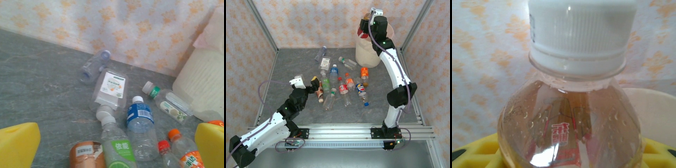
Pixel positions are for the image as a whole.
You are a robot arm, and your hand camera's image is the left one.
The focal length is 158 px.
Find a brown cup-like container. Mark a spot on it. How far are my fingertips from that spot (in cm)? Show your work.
Where the fingertips would meet: pixel (117, 130), depth ≈ 9.4 cm
Brown cup-like container: pixel (85, 154), depth ≈ 25.2 cm
Forward = object depth - fingertip depth = 25.2 - 9.4 = 15.8 cm
Right of the fingertips ≈ -4.9 cm
Down from the fingertips ≈ 9.7 cm
Total distance = √(forward² + right² + down²) = √(15.8² + (-4.9)² + 9.7²) = 19.2 cm
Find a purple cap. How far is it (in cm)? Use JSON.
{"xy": [105, 54], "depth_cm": 55.7}
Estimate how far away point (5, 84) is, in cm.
37.3
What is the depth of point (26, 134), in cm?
8.1
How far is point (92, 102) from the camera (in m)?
0.388
